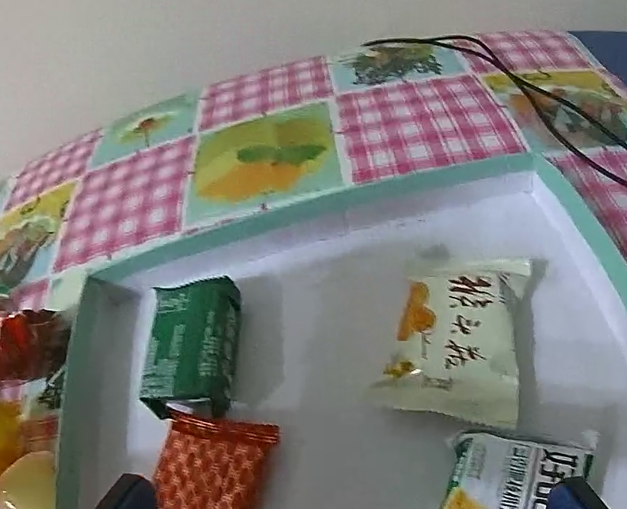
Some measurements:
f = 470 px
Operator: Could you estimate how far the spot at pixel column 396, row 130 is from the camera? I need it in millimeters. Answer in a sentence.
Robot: Relative to the camera, the spot at pixel column 396, row 130 sits at a depth of 333 millimeters.
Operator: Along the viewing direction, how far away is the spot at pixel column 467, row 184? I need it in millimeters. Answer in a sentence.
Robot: The spot at pixel column 467, row 184 sits 265 millimeters from the camera.
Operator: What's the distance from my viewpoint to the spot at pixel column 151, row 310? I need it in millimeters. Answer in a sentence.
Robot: The spot at pixel column 151, row 310 has a depth from the camera of 279 millimeters.
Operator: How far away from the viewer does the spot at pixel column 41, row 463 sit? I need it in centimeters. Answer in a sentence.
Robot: Measured from the camera, the spot at pixel column 41, row 463 is 19.9 centimeters away.
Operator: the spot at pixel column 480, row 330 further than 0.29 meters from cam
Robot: No
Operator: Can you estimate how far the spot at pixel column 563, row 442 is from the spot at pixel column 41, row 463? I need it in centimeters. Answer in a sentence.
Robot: From the spot at pixel column 41, row 463 to the spot at pixel column 563, row 442 it is 24.9 centimeters.
